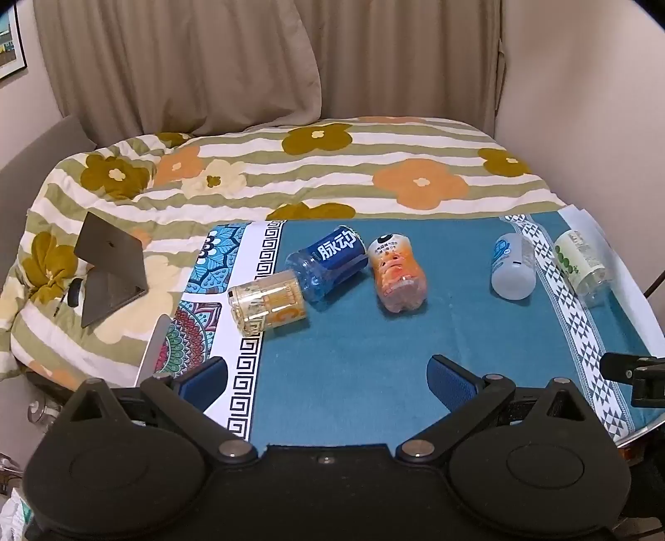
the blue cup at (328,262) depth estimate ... 35.0 centimetres
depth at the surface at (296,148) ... 103.9 centimetres
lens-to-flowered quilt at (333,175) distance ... 91.1 centimetres
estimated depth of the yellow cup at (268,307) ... 32.1 centimetres
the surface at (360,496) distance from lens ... 4.9 centimetres
